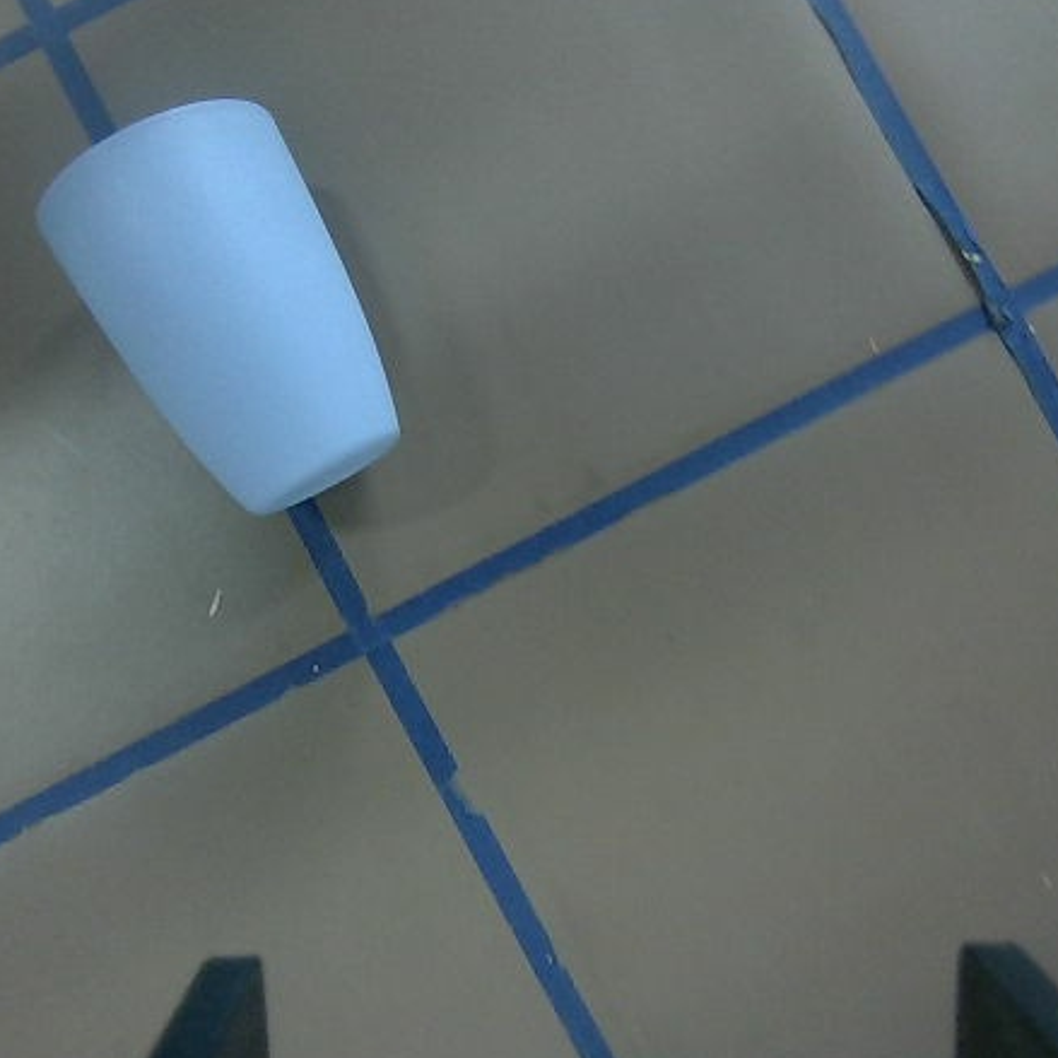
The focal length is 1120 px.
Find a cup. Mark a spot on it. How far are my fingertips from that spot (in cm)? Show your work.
Where the fingertips would meet: at (604, 975), depth ≈ 16.0 cm
Cup: at (186, 232), depth ≈ 30.7 cm
Ahead = object depth - fingertip depth = 30.7 - 16.0 = 14.7 cm
Right of the fingertips ≈ -10.4 cm
Down from the fingertips ≈ -15.1 cm
Distance = √(ahead² + right² + down²) = √(14.7² + (-10.4)² + (-15.1)²) = 23.5 cm
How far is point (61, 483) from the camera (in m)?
0.380
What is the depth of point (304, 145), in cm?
38.3
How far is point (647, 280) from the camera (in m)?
0.379
